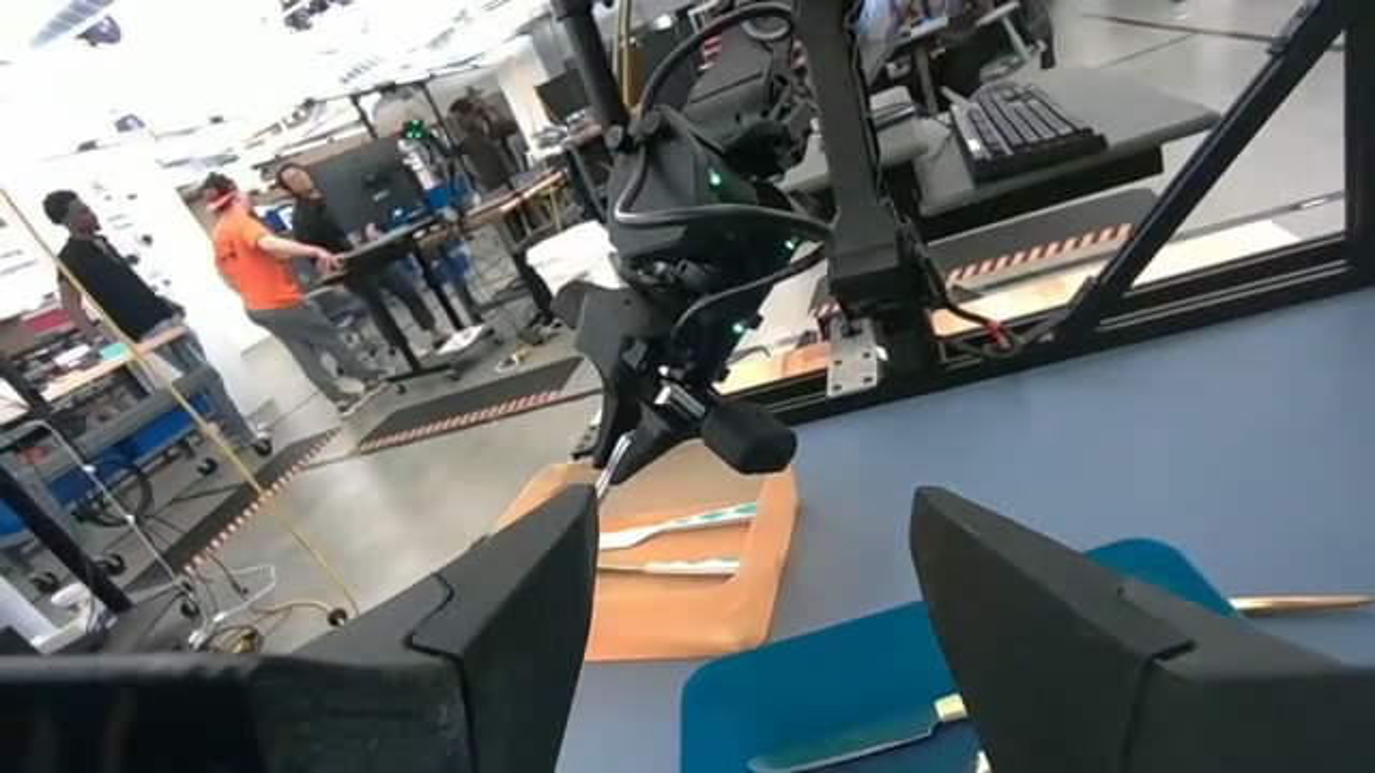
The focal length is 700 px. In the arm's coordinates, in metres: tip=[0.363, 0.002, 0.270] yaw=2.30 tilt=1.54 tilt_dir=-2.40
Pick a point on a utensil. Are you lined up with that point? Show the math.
Utensil: pixel (609, 471)
Going straight down, the gripper lands: below the image
Offset right in the image ≈ -0.123 m
Offset up in the image ≈ 0.320 m
Image right, in the arm's axes = (cos(yaw), sin(yaw)) = (cos(2.30), sin(2.30)) = (-0.666, 0.746)
Image up, in the arm's axes = (-sin(yaw), cos(yaw)) = (-0.746, -0.666)
Move = offset right × image right + offset up × image up = -0.123 × (-0.666, 0.746) + 0.320 × (-0.746, -0.666) = (-0.157, -0.305) m
New position = tip + move = (0.363, 0.002) + (-0.157, -0.305) = (0.206, -0.303) m
Distance to move = √((-0.157)² + (-0.305)²) = 0.343 m
Lined up (within 0.02 m)? 0.343 ≥ 0.02, so no
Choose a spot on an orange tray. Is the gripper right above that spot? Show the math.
Orange tray: pixel (669, 613)
Going straight down, the gripper lands: below the image
Offset right in the image ≈ -0.121 m
Offset up in the image ≈ 0.300 m
Image right, in the arm's axes = (cos(yaw), sin(yaw)) = (cos(2.30), sin(2.30)) = (-0.666, 0.746)
Image up, in the arm's axes = (-sin(yaw), cos(yaw)) = (-0.746, -0.666)
Move = offset right × image right + offset up × image up = -0.121 × (-0.666, 0.746) + 0.300 × (-0.746, -0.666) = (-0.143, -0.290) m
New position = tip + move = (0.363, 0.002) + (-0.143, -0.290) = (0.220, -0.288) m
Distance to move = √((-0.143)² + (-0.290)²) = 0.323 m
Lined up (within 0.02 m)? 0.323 ≥ 0.02, so no
